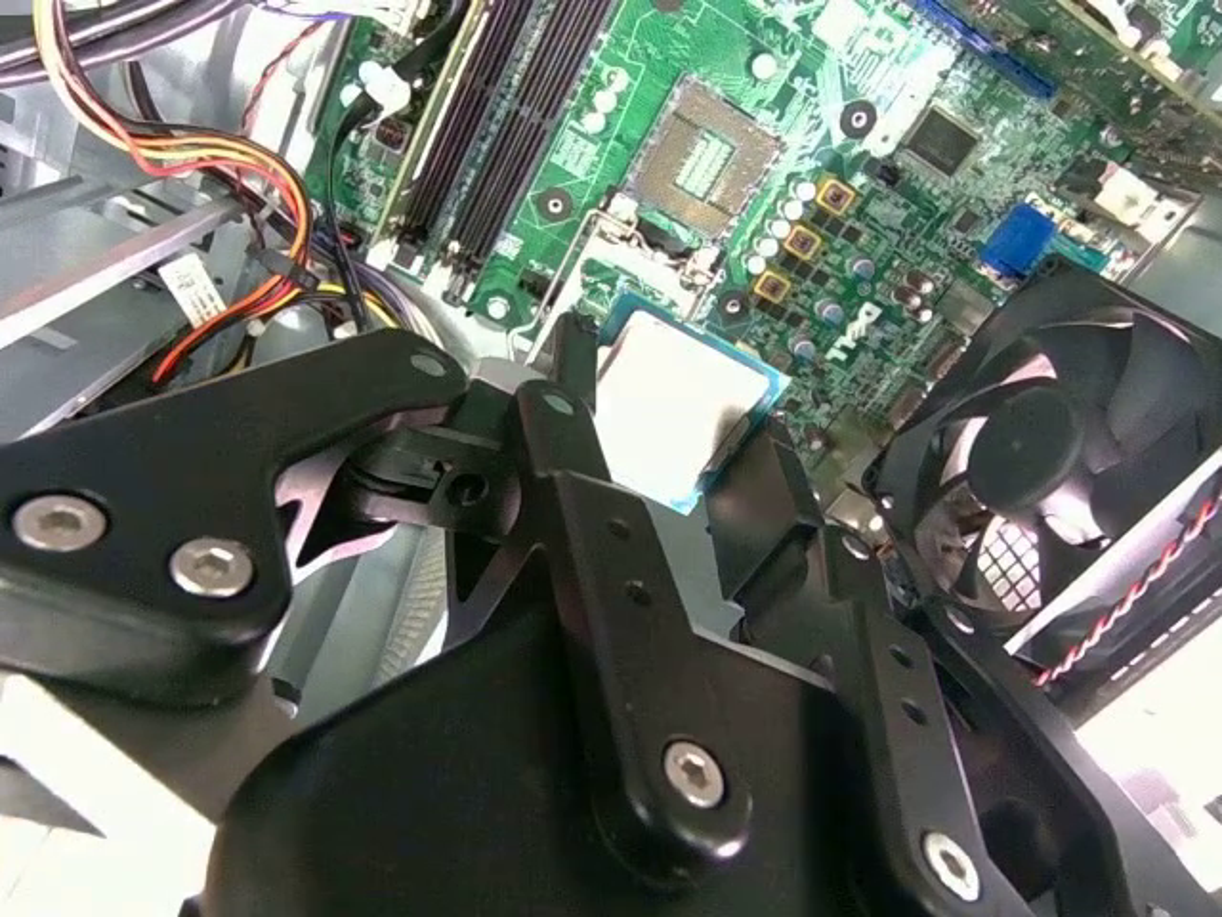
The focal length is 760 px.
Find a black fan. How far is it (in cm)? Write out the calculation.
Location: (1070, 442)
Edge pixels: (909, 563), (1172, 319)
Size in pixels = sqrt((1172 - 909)**2 + (563 - 319)**2) = 359 px
Physical size ~ 9.3 cm
Depth = focal length * physical size / size in pixels = 760 * 9.3 / 359 = 19.7 cm
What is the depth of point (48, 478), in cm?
6.5
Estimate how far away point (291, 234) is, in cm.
25.4
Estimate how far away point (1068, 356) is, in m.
0.21
